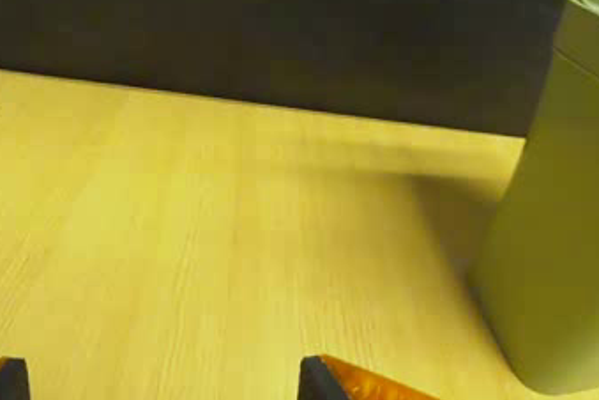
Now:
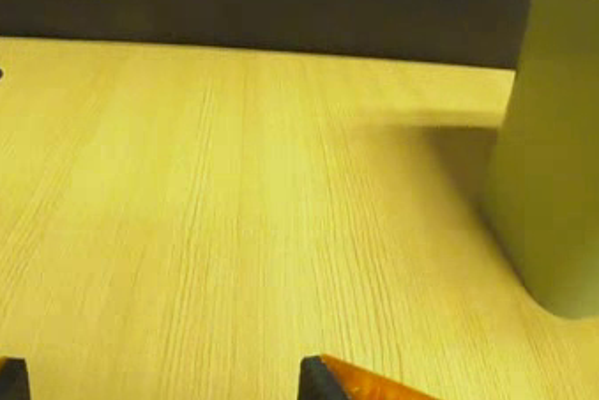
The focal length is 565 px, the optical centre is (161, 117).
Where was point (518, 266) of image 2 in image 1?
[502, 342]
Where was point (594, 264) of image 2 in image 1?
[577, 342]
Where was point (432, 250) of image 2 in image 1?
[419, 327]
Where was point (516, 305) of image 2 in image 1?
[497, 377]
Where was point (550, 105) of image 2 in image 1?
[553, 191]
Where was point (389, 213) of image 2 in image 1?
[379, 286]
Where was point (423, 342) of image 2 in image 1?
out of view
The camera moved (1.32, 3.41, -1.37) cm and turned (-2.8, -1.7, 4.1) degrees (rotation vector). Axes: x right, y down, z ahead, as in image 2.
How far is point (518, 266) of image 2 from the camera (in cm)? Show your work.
Match in image 1: (502, 342)
Lens distortion: too large to triangulate
Depth by eye ≈ 37.2 cm
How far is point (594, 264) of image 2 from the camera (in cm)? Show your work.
Match in image 1: (577, 342)
Lens distortion: too large to triangulate
Depth by eye ≈ 29.3 cm
